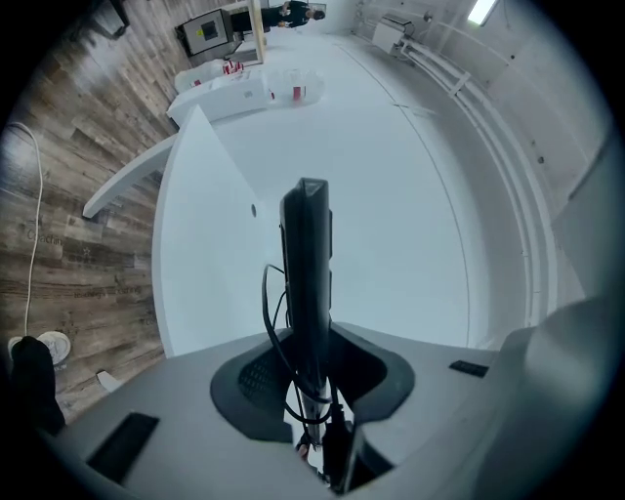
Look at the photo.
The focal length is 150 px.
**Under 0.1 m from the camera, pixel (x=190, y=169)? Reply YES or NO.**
NO.

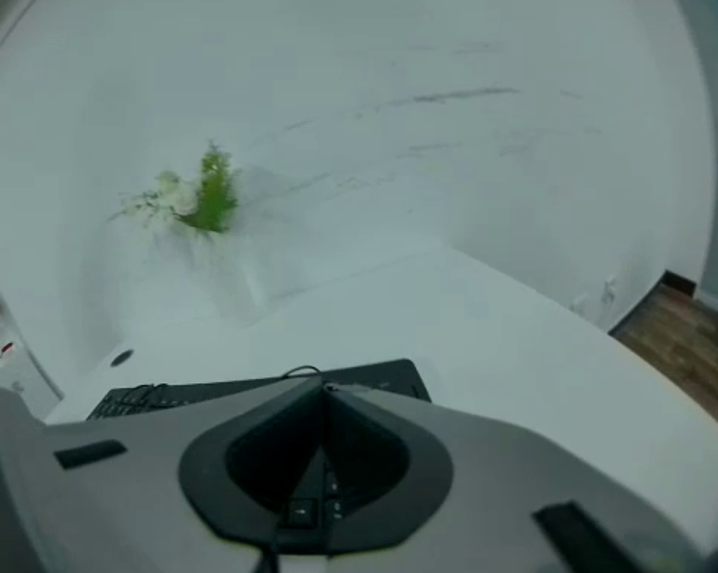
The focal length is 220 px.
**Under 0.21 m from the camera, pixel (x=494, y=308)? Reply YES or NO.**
NO.

